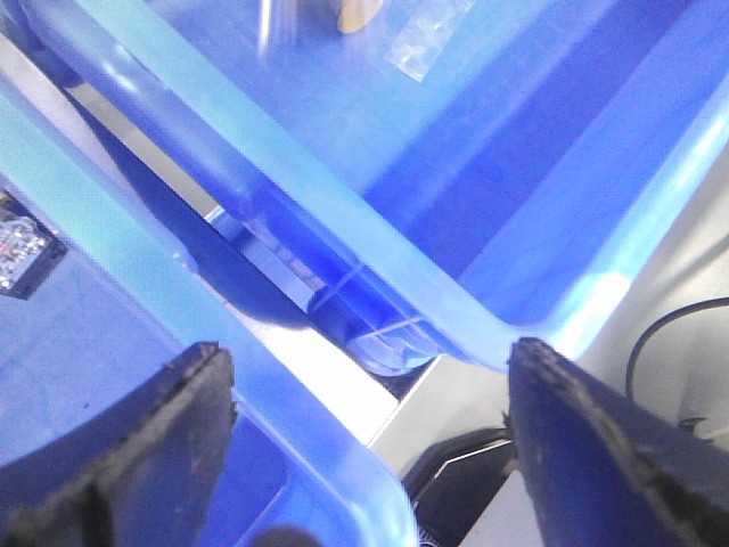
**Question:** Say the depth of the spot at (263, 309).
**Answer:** 32.2 cm

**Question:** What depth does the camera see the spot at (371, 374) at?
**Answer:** 33.1 cm

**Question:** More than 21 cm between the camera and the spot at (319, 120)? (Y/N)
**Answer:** Y

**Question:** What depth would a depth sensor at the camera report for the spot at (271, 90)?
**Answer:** 35.4 cm

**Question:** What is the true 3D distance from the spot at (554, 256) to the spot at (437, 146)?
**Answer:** 16.5 cm

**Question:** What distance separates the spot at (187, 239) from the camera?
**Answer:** 32.2 cm

